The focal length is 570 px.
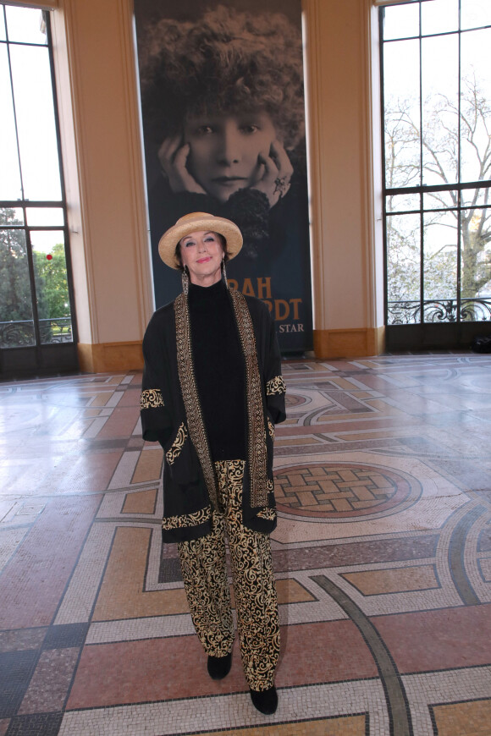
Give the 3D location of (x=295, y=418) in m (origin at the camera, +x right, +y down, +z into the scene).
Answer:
(0.50, 0.51, 5.70)

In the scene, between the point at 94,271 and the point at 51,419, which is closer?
the point at 51,419

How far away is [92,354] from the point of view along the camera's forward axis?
30.6 ft

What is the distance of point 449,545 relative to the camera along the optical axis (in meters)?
2.86

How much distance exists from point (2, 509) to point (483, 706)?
295cm

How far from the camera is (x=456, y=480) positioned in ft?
12.2

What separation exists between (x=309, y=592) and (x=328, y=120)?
8.52 m

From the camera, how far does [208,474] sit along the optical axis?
6.04ft

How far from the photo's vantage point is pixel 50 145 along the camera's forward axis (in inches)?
365

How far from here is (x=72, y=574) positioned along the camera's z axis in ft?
9.04

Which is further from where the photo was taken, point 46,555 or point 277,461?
point 277,461

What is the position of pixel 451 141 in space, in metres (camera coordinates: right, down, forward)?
(3.58, -3.94, 9.84)

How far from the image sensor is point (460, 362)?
28.8 ft

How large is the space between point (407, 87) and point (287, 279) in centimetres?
389

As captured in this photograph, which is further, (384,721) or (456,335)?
(456,335)

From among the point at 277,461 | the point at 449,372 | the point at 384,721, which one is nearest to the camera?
the point at 384,721

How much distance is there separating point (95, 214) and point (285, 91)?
3722mm

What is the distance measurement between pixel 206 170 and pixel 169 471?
8293mm

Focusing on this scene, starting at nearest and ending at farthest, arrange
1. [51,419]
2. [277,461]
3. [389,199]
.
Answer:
1. [277,461]
2. [51,419]
3. [389,199]

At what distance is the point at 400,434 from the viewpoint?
4914 mm

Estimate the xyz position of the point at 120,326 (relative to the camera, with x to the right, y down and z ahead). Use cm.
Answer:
(-206, -69, 931)

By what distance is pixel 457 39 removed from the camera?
31.5 feet

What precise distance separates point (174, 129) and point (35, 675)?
8643 mm
